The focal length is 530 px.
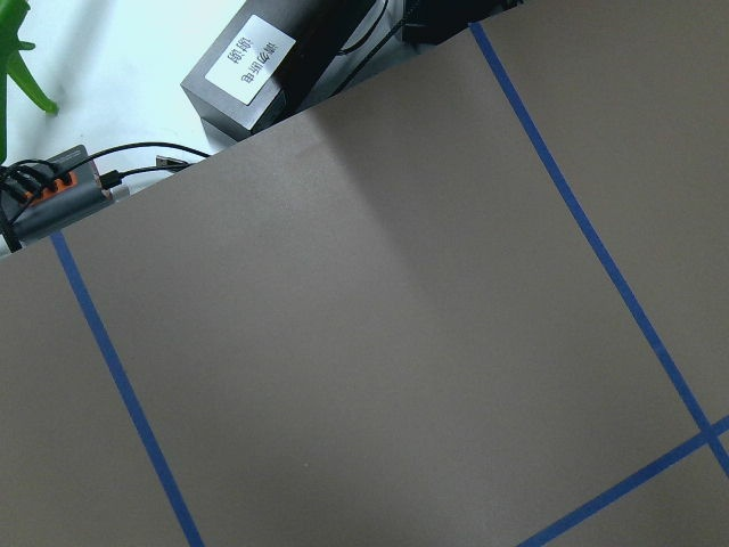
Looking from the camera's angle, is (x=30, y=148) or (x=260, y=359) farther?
(x=30, y=148)

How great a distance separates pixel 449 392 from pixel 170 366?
227mm

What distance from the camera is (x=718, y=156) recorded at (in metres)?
0.469

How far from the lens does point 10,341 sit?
1.378 feet

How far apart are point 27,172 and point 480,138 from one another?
408mm

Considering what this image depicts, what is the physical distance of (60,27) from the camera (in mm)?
562

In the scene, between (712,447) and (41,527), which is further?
(712,447)

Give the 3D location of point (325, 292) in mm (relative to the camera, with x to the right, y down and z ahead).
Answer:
(-33, 17, 437)

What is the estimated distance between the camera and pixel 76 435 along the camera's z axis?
412 millimetres

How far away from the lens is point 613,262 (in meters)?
0.451

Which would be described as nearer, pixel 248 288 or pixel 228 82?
pixel 248 288

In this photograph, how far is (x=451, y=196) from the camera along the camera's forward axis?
45.3 centimetres

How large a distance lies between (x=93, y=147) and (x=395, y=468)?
43.4 centimetres

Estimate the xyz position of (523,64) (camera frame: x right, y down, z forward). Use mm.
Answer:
(143, -187, 474)

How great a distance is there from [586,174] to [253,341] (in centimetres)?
32.0

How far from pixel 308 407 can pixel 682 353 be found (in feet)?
1.038

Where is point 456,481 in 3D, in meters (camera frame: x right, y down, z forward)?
(0.073, 0.167, 0.419)

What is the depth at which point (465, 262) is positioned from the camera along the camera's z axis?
44.5 centimetres

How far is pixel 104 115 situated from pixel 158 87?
63 mm

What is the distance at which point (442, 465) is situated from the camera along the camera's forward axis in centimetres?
42.0

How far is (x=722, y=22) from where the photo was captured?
48.9 cm

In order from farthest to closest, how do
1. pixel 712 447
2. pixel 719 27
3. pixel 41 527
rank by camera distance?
pixel 719 27
pixel 712 447
pixel 41 527

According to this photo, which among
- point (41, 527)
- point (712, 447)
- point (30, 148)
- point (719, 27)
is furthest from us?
point (30, 148)
